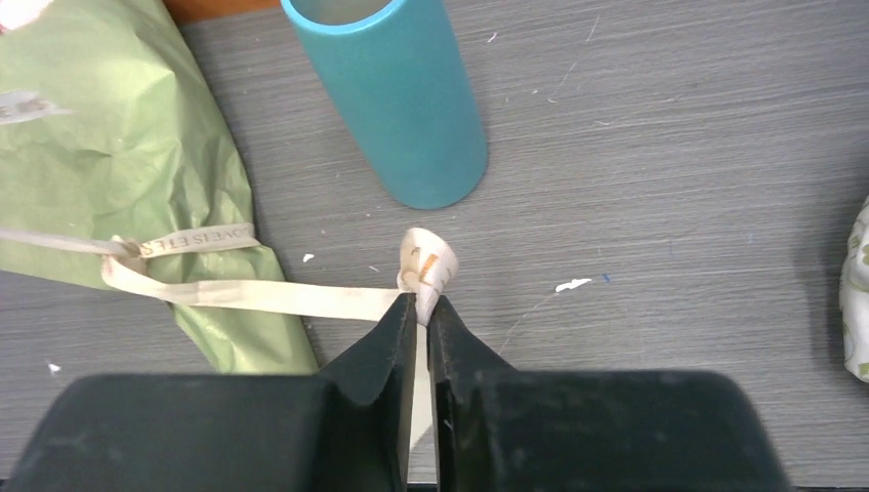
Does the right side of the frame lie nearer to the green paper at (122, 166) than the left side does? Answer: no
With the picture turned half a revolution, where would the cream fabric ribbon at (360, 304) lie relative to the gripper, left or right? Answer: right
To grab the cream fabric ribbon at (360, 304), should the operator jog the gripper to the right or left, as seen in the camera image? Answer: left
